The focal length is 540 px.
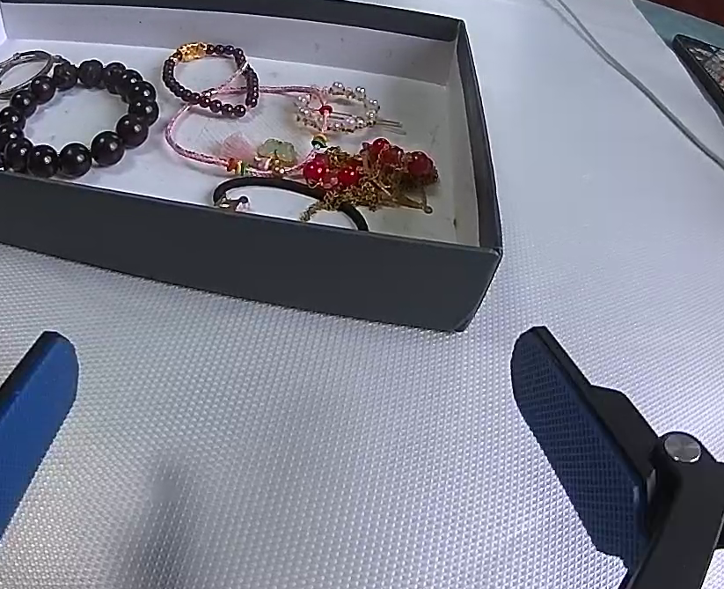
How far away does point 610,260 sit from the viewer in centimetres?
21.6

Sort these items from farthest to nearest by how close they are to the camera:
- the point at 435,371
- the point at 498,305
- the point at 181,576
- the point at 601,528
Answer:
the point at 498,305 → the point at 435,371 → the point at 181,576 → the point at 601,528

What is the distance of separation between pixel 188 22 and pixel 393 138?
0.450 ft

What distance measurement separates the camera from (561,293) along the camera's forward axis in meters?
0.20

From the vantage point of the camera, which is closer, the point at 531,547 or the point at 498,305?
the point at 531,547

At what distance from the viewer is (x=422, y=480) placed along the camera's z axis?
0.15 m

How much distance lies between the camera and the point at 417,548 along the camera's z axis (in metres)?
0.14

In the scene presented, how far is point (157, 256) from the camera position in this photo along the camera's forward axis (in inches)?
6.55

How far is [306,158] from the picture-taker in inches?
8.78

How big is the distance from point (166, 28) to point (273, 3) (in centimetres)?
6.6

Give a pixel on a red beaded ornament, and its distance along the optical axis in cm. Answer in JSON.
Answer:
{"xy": [375, 165], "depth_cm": 21.4}

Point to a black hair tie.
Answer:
[287,196]

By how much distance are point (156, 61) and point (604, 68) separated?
0.30m

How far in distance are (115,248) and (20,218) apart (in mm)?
38

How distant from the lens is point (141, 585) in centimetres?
11.8

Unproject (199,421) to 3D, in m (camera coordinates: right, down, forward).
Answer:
(-0.046, 0.039, 0.152)

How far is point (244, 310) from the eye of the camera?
17.8 cm

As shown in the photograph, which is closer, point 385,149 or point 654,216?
point 385,149

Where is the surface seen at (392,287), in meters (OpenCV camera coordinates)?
(0.009, -0.002, 0.165)

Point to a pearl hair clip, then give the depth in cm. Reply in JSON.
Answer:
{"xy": [340, 113], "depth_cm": 25.2}
